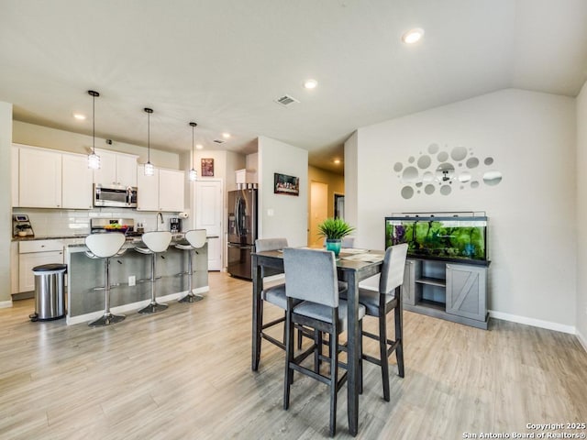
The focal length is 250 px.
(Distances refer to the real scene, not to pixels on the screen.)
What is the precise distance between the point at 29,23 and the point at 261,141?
10.5ft

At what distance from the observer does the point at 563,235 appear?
2.71 metres

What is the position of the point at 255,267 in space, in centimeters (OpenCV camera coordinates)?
(-31, 38, 204)

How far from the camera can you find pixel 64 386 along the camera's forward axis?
1.83 metres

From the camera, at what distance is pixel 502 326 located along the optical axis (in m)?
2.84

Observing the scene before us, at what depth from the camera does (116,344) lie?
8.01 ft

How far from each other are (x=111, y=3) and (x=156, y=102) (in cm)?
165

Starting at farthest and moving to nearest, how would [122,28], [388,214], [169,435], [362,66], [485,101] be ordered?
[388,214], [485,101], [362,66], [122,28], [169,435]

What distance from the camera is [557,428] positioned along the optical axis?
145cm

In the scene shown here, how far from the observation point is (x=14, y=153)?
3.70m

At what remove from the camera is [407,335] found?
263 centimetres

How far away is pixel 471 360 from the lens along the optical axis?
2.15m

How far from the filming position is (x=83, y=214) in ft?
15.2

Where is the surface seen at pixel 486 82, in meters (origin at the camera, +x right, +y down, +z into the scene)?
(2.18, -1.55, 2.83)

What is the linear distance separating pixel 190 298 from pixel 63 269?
154cm

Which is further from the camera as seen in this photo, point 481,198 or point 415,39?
point 481,198

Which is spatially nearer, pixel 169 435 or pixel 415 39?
pixel 169 435

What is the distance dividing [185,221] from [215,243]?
877mm

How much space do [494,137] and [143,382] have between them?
4.40 metres

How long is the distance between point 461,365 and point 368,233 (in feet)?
7.58

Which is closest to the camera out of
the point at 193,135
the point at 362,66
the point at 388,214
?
the point at 362,66

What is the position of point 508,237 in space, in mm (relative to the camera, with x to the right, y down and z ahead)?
(2570, 214, 2992)

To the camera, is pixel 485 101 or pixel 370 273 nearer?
pixel 370 273
